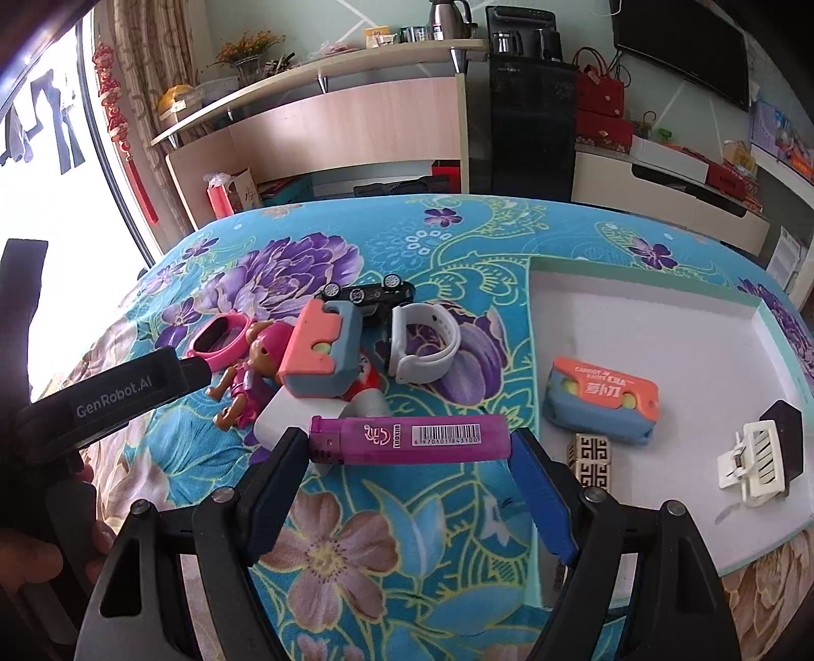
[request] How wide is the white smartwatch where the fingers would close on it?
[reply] 0.043 metres
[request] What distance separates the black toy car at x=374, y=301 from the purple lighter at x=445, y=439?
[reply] 0.126 metres
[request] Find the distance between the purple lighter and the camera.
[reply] 0.113 metres
